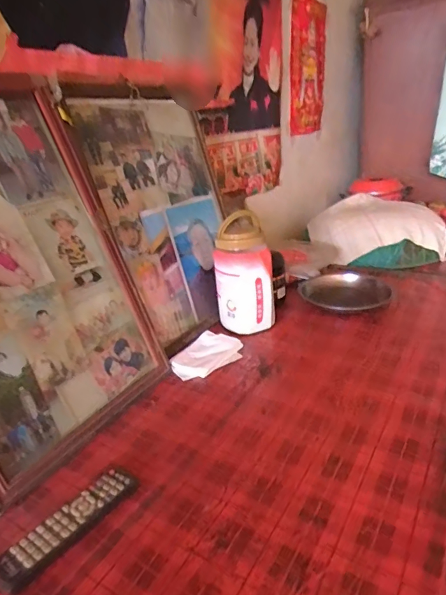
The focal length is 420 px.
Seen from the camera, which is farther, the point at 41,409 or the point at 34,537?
the point at 41,409

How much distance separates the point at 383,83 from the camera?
2.094 m

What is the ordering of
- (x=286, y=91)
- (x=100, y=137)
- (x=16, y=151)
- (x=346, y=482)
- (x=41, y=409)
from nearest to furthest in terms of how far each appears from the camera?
1. (x=346, y=482)
2. (x=41, y=409)
3. (x=16, y=151)
4. (x=100, y=137)
5. (x=286, y=91)

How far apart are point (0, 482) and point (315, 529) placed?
0.415 meters

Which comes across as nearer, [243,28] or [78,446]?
[78,446]

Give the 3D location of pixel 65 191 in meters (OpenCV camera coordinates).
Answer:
(-0.278, -0.187, 0.740)

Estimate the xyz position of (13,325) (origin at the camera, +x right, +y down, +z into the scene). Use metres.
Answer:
(-0.306, 0.042, 0.615)

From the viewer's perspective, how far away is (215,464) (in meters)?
0.614

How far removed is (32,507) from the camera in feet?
1.846

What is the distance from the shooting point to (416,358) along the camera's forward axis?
0.813 m

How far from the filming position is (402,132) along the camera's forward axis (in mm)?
2143

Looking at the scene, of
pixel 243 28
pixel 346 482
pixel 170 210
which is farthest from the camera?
pixel 243 28

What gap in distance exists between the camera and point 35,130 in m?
0.713

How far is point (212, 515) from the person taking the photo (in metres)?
0.527

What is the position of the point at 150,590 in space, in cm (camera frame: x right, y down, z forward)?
(-7.7, 31.1, 44.5)

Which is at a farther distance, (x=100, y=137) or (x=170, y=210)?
(x=170, y=210)

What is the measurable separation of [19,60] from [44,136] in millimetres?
126

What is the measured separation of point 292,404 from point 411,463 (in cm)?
20.5

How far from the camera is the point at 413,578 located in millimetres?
424

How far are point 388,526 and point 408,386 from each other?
0.305 metres

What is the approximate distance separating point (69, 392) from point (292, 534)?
1.291 ft

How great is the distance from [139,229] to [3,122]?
306 millimetres

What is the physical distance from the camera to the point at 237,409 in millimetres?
717
